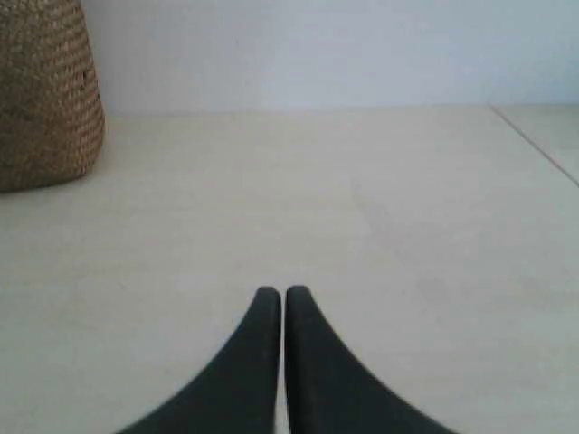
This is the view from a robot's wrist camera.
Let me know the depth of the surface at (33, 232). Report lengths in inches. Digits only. 16.9
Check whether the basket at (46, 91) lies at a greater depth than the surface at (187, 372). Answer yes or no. Yes.
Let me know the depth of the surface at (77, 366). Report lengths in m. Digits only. 0.308
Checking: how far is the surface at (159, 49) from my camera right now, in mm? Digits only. 617
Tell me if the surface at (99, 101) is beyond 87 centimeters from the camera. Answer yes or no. No.
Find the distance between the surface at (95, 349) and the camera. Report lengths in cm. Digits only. 31.9
